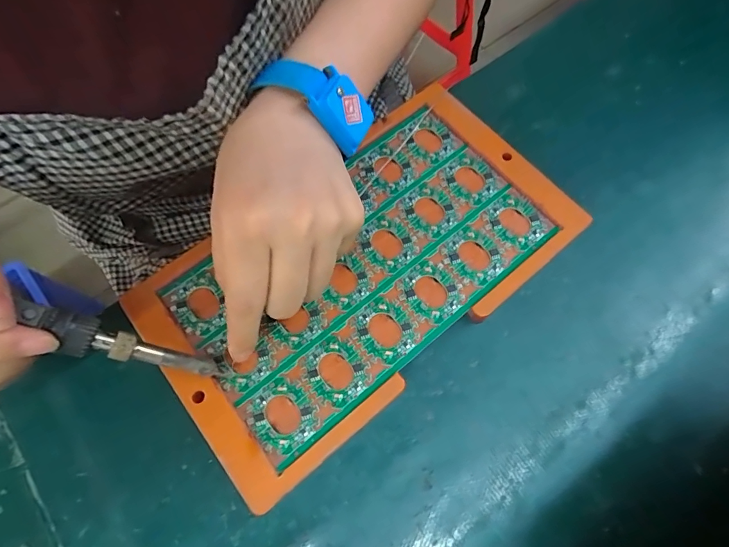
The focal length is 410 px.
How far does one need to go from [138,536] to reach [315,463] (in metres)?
0.093

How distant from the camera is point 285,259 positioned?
0.599 feet

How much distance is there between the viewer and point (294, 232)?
0.582 ft

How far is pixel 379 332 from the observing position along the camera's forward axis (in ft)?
0.739

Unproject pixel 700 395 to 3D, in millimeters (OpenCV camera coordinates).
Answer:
(184, 67, 210)

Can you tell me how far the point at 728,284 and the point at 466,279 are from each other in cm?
15.7

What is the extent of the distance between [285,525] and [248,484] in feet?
0.097

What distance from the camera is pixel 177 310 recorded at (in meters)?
0.237

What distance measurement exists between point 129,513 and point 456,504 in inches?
6.44

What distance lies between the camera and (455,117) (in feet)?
0.873

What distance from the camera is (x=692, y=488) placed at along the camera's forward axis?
193 mm

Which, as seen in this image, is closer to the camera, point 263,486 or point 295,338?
point 263,486

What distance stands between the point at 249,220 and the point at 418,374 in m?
0.121

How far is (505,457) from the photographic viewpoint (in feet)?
0.682

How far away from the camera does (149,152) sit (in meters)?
0.226

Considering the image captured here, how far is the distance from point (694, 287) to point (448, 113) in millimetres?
184

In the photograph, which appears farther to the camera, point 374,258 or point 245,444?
point 374,258

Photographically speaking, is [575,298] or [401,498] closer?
[401,498]

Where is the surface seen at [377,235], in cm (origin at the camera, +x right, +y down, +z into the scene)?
(0.8, -2.3, 24.5)

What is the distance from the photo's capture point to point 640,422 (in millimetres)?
208

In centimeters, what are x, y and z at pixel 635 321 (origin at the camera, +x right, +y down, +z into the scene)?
(15.8, 2.8, 22.6)
